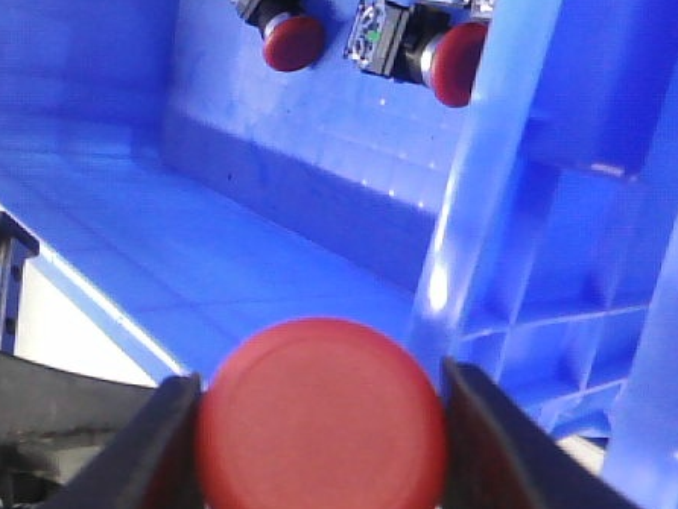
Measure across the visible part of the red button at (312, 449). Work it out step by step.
Real span ≈ 3.4 cm
Endpoints: (196, 449), (446, 449)
Apparent span = 446 - 196 = 250 px
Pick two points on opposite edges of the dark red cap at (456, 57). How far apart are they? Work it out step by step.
Real span ≈ 3.7 cm
Endpoints: (445, 103), (465, 23)
Apparent span = √((465 - 445)² + (103 - 23)²) = 82 px
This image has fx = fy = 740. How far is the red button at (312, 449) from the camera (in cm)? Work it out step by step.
Depth = focal length · real span / apparent span = 740 · 3.4 / 250 = 10.1 cm
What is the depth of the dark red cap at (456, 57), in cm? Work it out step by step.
Depth = focal length · real span / apparent span = 740 · 3.7 / 82 = 33.4 cm
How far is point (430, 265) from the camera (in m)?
0.179
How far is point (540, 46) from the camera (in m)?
0.161
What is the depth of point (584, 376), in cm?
21.8
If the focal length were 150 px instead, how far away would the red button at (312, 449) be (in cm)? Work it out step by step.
Depth = focal length · real span / apparent span = 150 · 3.4 / 250 = 2.0 cm
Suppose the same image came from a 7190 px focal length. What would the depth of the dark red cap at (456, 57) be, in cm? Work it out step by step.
Depth = focal length · real span / apparent span = 7190 · 3.7 / 82 = 324.4 cm
